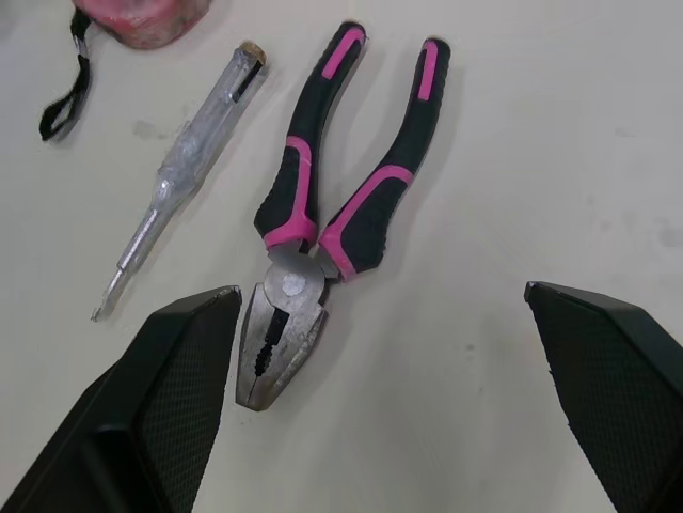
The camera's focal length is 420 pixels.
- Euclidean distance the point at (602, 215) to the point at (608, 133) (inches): 1.4
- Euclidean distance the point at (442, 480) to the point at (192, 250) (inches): 4.9
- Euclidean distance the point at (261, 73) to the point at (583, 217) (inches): 5.8
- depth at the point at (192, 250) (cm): 17.2
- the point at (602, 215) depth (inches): 6.1
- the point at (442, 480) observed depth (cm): 13.6
